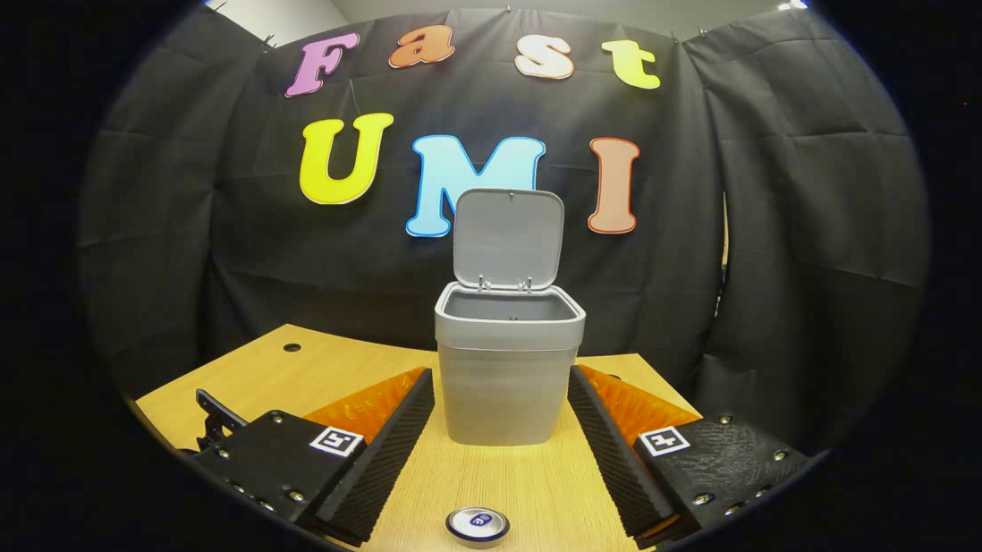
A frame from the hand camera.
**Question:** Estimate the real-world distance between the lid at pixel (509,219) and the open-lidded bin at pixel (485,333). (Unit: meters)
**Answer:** approximately 0.239 m

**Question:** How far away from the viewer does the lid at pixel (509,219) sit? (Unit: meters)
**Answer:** approximately 0.485 m

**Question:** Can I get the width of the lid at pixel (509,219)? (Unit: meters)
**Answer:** approximately 0.191 m

